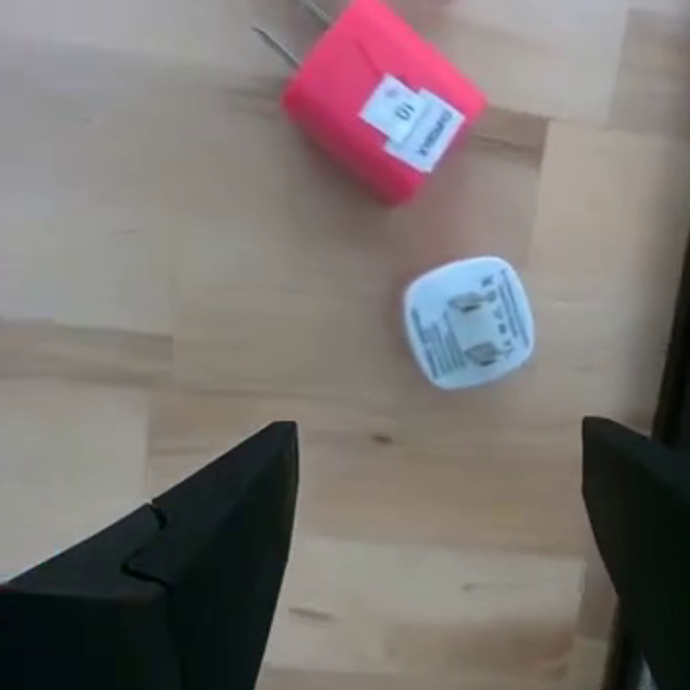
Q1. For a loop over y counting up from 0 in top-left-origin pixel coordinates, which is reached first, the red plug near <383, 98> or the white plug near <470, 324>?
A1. The red plug.

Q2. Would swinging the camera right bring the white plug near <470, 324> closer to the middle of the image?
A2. Yes.

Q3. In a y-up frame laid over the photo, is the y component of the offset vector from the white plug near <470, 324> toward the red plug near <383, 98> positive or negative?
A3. Positive.

